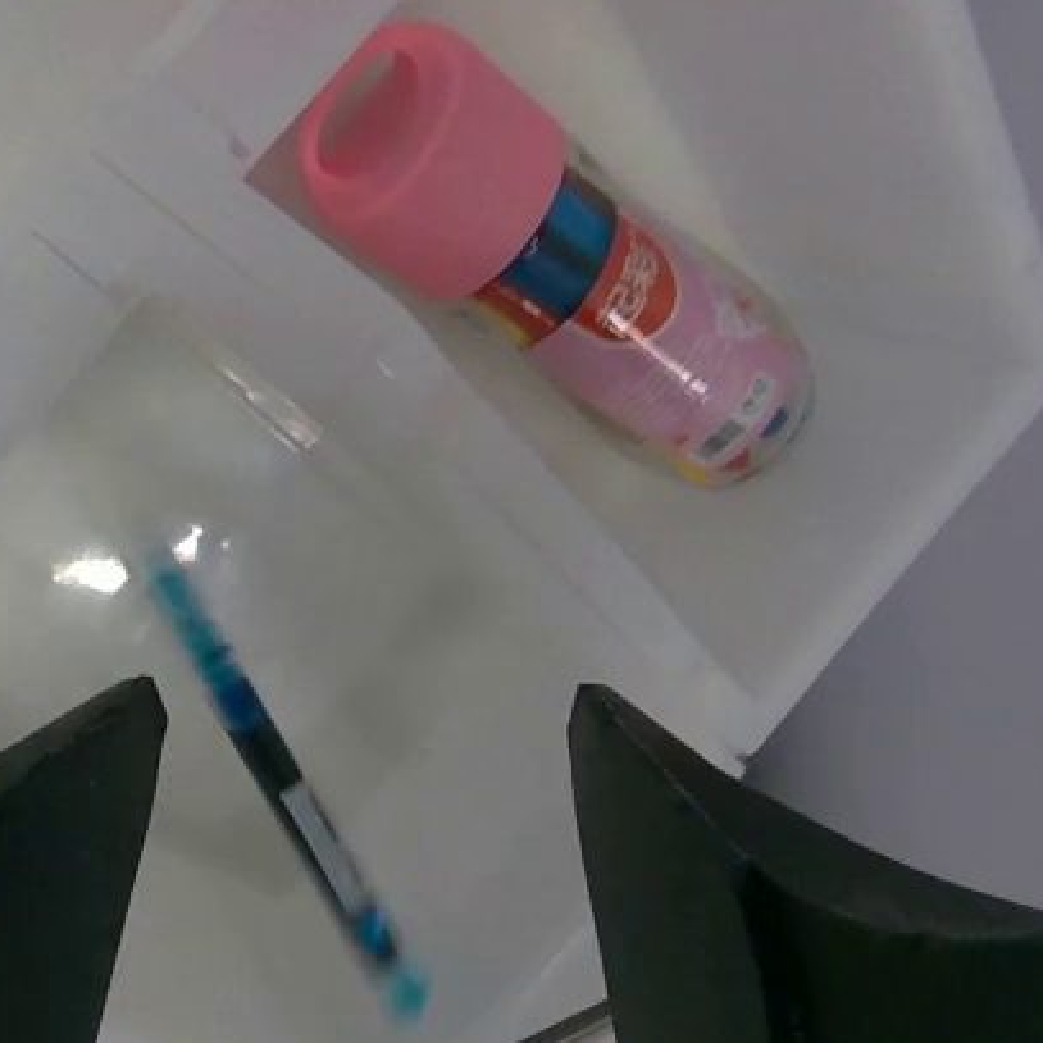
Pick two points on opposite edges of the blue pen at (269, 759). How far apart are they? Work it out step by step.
Actual span ≈ 12.2 cm
Endpoints: (149, 554), (417, 1012)
Span in pixels = √((417 - 149)² + (1012 - 554)²) = 531 px
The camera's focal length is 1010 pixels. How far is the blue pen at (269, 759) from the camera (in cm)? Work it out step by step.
Distance from the camera = focal length × actual span / span in pixels = 1010 × 12.2 / 531 = 23.2 cm
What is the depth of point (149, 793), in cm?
14.4
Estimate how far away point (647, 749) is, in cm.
11.2
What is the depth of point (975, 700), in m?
0.315
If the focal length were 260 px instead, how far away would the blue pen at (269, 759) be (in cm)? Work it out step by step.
Distance from the camera = focal length × actual span / span in pixels = 260 × 12.2 / 531 = 6.0 cm
